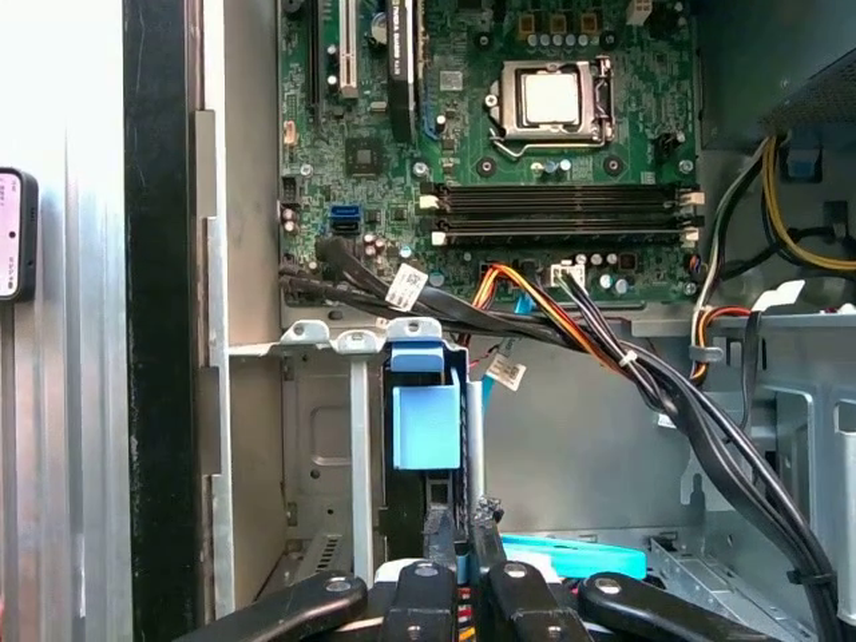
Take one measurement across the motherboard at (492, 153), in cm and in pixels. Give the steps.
Real size ≈ 24.4 cm
Edges: (281, 153), (694, 153)
Size in the image = 694 - 281 = 413 px
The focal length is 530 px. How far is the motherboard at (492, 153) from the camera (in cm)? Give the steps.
Distance = focal length × real size / size in the image = 530 × 24.4 / 413 = 31.3 cm
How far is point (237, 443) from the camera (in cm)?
23.3
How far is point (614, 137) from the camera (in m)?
0.312
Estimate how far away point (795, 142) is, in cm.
31.3
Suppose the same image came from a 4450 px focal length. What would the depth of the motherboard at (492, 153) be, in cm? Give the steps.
Distance = focal length × real size / size in the image = 4450 × 24.4 / 413 = 262.9 cm
